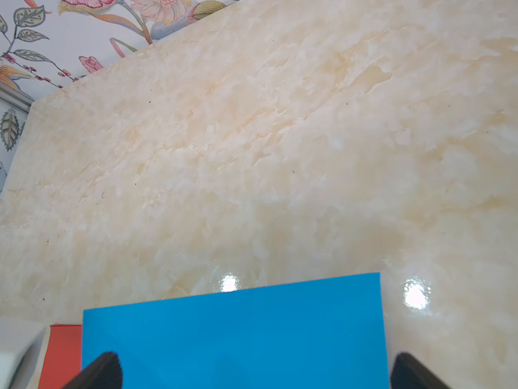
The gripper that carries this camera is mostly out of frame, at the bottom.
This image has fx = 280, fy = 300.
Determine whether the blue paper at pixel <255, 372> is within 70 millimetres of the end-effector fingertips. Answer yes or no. No
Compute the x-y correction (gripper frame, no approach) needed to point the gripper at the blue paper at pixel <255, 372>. Left by 2 millimetres and down by 73 millimetres
